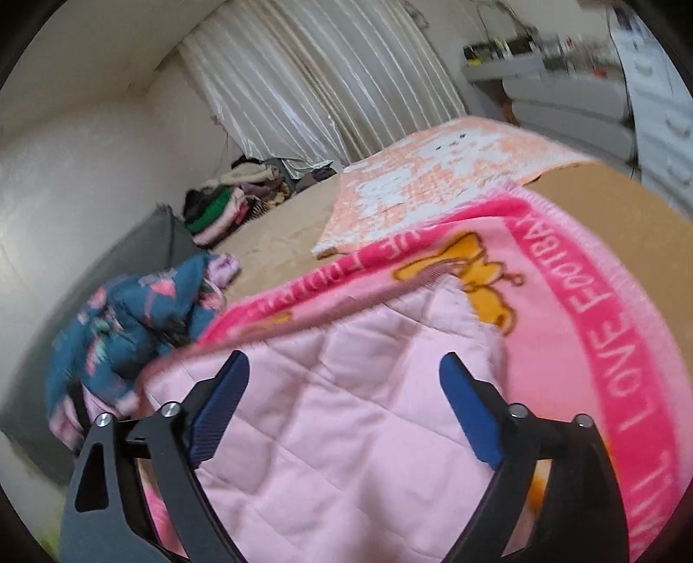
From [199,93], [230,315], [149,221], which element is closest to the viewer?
[230,315]

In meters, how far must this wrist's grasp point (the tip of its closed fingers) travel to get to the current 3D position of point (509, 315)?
0.253

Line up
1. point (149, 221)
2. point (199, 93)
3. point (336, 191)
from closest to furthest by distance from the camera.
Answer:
point (336, 191) < point (149, 221) < point (199, 93)

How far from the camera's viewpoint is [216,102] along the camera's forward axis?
1.972 metres

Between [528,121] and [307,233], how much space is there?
1.715 metres

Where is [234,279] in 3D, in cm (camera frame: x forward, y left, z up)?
(103.9, 45.5, 1.9)

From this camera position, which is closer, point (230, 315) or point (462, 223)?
point (462, 223)

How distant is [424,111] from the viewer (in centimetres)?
202.6

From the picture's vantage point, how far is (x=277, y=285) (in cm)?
75.2

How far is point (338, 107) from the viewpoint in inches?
79.55

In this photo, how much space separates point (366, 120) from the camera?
2.114m

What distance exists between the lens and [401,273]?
0.460 m

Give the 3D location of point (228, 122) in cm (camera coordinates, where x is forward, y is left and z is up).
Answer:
(211.3, 115.5, 161.3)

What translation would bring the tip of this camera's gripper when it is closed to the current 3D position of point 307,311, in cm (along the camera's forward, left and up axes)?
(40.4, 7.6, -1.8)

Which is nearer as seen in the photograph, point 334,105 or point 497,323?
point 497,323

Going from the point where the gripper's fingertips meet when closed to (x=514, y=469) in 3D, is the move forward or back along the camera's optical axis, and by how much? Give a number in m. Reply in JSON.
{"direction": "back", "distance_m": 0.084}

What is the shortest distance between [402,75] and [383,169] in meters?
1.651

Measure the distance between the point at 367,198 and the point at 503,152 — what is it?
0.473 meters

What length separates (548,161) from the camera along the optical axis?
446 mm

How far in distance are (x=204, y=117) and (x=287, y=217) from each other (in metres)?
2.082

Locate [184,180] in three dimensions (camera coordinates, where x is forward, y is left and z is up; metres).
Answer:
(2.307, 1.705, 1.110)

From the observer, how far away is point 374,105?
6.636ft

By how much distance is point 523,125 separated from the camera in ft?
4.461

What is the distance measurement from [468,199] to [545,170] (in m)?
0.214

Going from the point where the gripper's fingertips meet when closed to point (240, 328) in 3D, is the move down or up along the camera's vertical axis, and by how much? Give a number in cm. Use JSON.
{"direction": "down", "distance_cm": 7.6}

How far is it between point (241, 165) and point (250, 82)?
87.9 centimetres

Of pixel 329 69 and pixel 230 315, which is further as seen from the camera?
pixel 329 69
